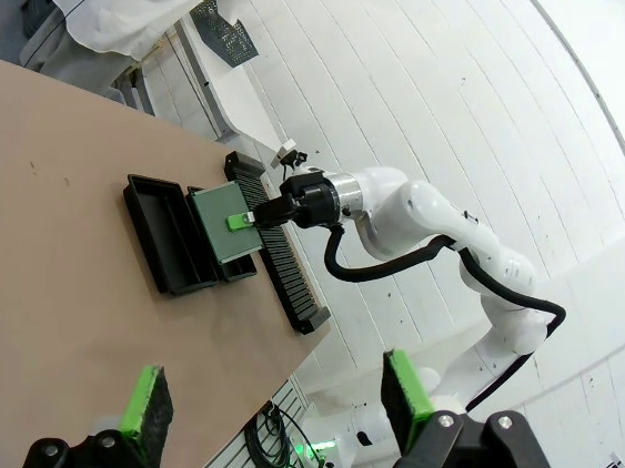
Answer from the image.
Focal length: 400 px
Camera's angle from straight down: 77°
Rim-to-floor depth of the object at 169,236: 3 cm
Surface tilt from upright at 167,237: 89°
